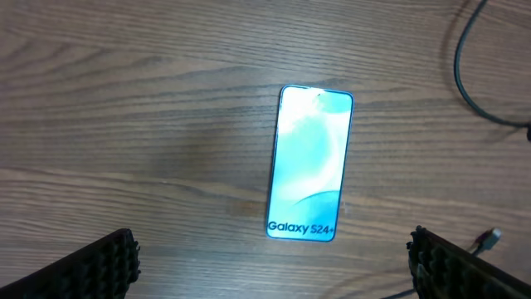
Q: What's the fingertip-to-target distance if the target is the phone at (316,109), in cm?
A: 19.9 cm
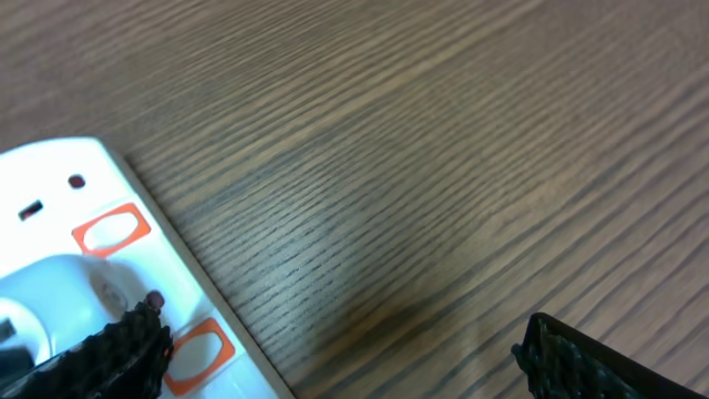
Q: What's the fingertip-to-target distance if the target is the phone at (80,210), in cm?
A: 10.8 cm
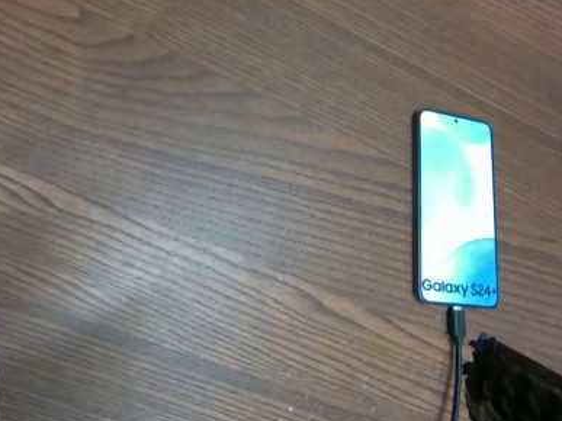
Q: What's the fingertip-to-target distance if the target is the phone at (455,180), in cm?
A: 35.3 cm
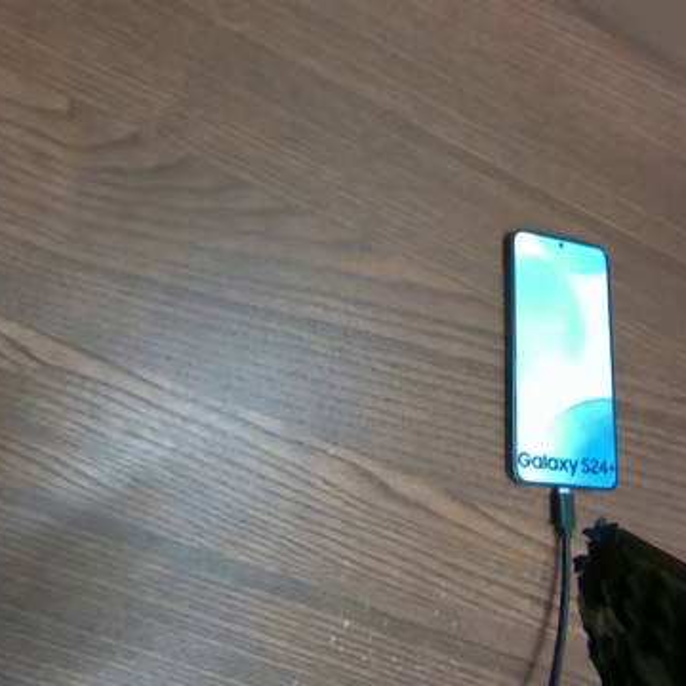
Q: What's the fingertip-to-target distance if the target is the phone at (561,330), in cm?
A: 35.1 cm
